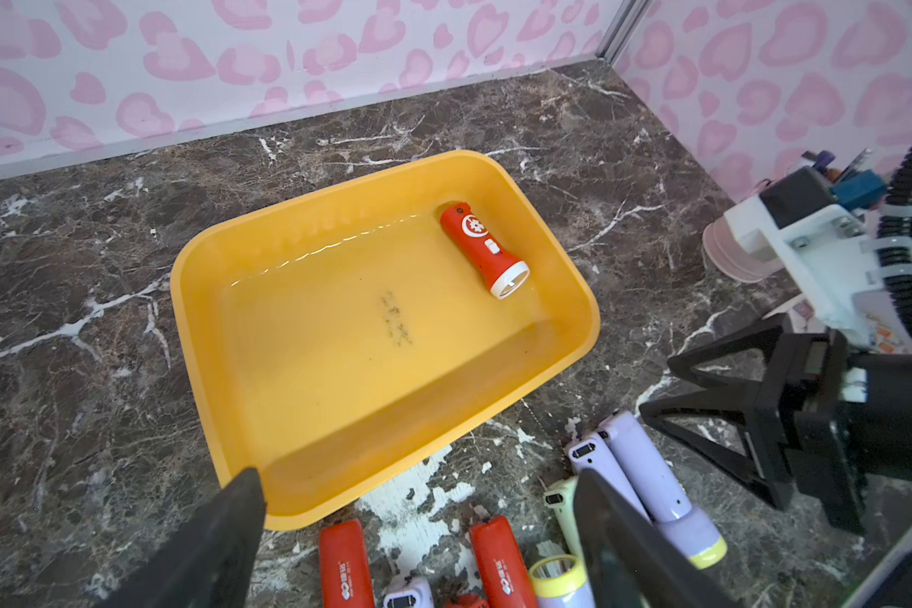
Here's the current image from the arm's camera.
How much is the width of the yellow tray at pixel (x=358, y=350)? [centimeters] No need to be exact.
25 cm
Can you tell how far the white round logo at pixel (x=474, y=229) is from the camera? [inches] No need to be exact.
The camera is 17 in from the white round logo at pixel (x=474, y=229).
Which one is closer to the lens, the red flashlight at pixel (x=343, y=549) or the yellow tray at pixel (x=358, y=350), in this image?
The red flashlight sits closer.
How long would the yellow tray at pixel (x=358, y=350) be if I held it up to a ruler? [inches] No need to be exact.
Roughly 14 in at its longest.
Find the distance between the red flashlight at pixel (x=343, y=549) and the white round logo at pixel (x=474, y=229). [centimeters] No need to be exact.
Around 31 cm, point to point.
